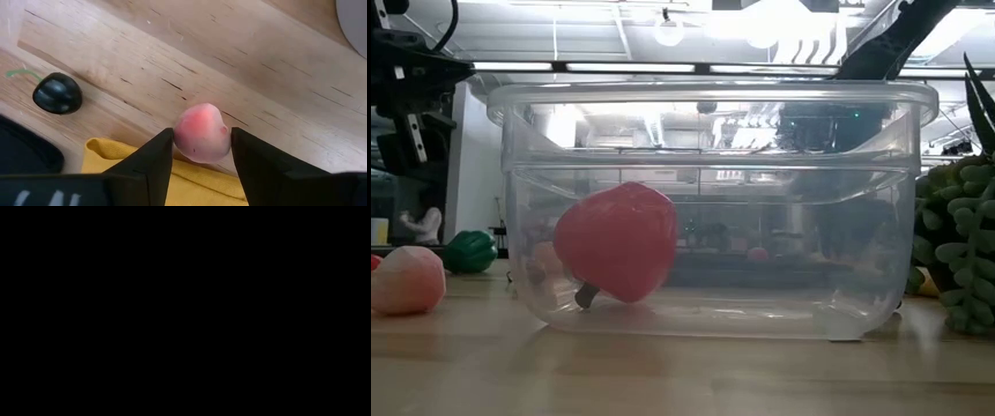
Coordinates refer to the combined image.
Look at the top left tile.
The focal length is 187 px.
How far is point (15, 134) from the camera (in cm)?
12.7
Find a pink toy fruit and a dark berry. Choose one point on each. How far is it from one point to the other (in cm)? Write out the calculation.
Pink toy fruit: at (202, 134), depth ≈ 9.8 cm
Dark berry: at (58, 94), depth ≈ 10.7 cm
Offset in the image plane ≈ 8.5 cm
Depth offset = 10.7 - 9.8 = 0.9 cm
Total distance = √(offset in the image plane² + depth offset²) = √(8.5² + 0.9²) = 8.5 cm
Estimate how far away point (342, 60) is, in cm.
10.4
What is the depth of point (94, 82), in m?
0.121
